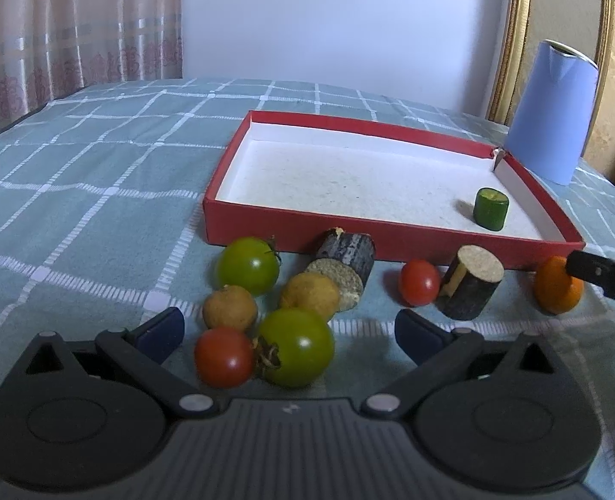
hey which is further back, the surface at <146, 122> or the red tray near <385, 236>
the surface at <146, 122>
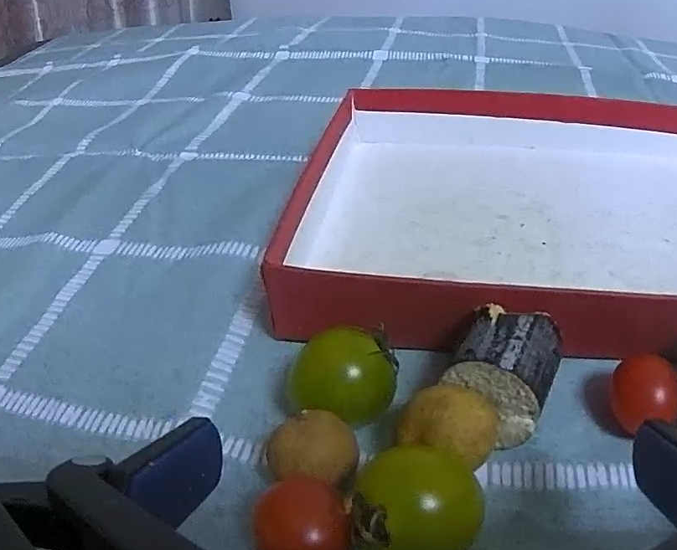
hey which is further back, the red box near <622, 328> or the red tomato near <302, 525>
the red box
